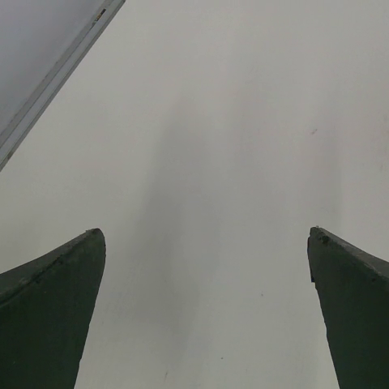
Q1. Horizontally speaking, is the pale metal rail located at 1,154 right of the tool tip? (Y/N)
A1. N

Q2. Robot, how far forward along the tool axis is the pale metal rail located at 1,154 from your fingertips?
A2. 16.4 cm

